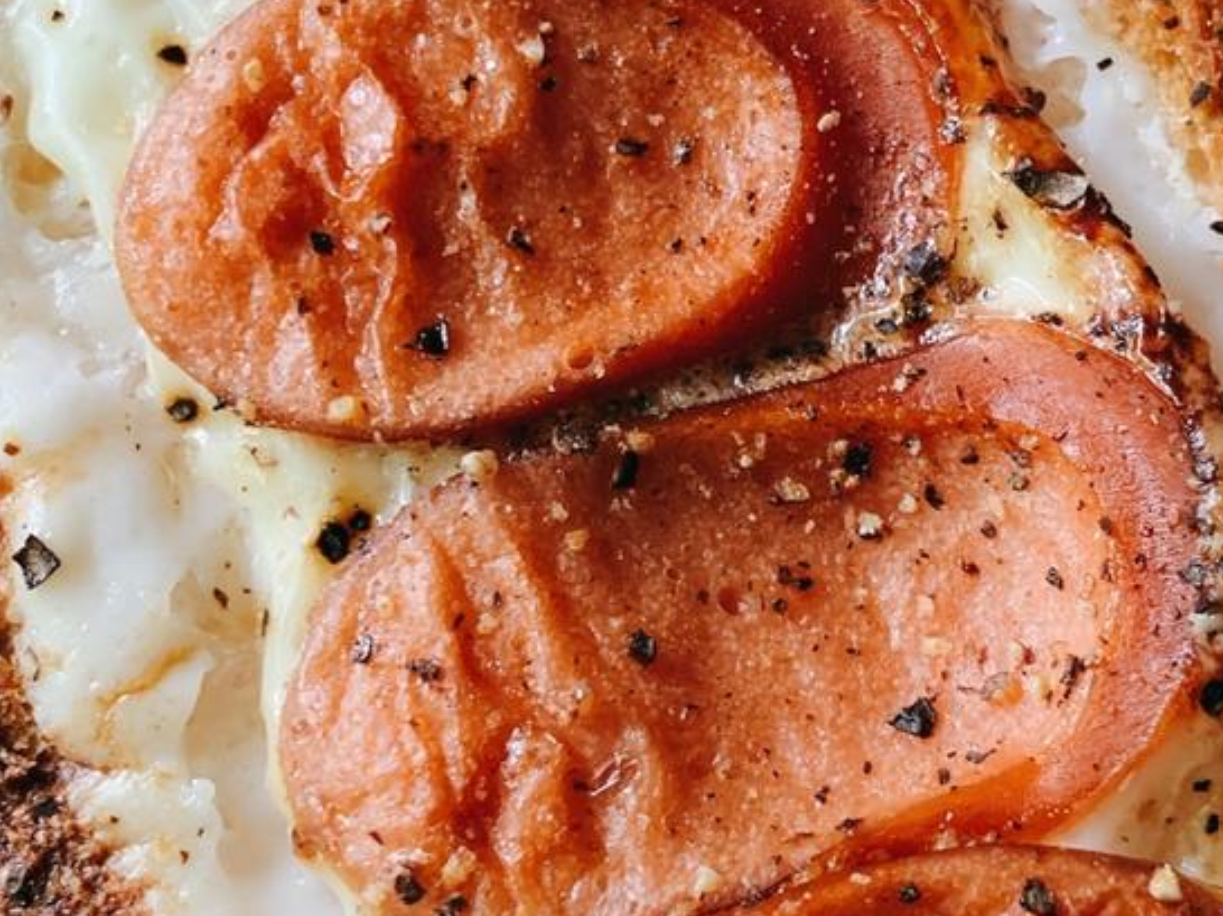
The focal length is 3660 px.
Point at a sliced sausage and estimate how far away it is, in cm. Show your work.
Position in the image: (753, 643)
Endpoints: (287, 789), (1195, 505)
Span in pixels = √((1195 - 287)² + (789 - 505)²) = 951 px
Physical span ≈ 5.1 cm
Distance = focal length × physical span / span in pixels = 3660 × 5.1 / 951 = 19.6 cm
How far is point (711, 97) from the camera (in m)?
0.20
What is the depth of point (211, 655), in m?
0.20
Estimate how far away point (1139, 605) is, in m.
0.19
